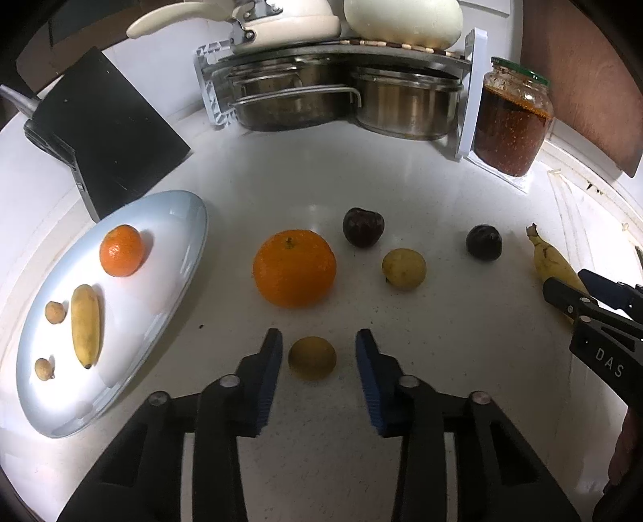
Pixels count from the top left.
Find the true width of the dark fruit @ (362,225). It measures about 2.7 centimetres.
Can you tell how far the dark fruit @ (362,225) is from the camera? Roughly 15.9 centimetres from the viewpoint.
